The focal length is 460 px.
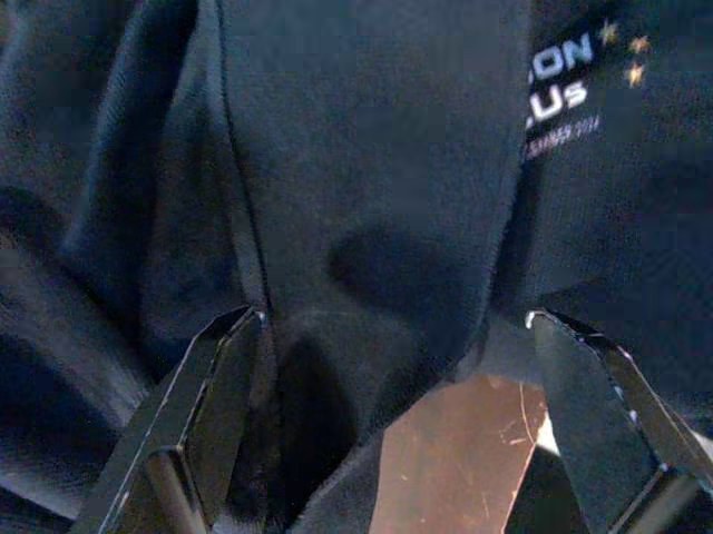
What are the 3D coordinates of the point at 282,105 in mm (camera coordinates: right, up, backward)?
(-17, 37, -104)

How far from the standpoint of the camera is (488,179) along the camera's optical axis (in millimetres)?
104

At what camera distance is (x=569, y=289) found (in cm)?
11.3

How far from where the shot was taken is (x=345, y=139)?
106mm

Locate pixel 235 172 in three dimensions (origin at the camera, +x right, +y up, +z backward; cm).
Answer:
(-2.9, 2.2, -10.7)

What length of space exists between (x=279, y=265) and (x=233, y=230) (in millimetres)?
14

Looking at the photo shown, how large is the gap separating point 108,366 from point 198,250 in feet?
0.109

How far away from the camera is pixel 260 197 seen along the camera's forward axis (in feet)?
0.355

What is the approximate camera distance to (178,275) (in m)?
0.114

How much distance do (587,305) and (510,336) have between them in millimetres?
20

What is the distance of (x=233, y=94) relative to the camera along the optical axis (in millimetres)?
103

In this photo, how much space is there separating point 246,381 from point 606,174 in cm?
9.7

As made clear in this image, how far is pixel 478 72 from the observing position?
0.320ft

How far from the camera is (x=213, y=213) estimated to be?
0.113 m

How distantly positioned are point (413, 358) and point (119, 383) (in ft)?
0.226

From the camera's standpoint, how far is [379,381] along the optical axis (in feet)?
0.379

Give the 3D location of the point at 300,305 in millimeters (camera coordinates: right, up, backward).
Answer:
(-14, -9, -114)

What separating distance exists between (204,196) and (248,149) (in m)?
0.017
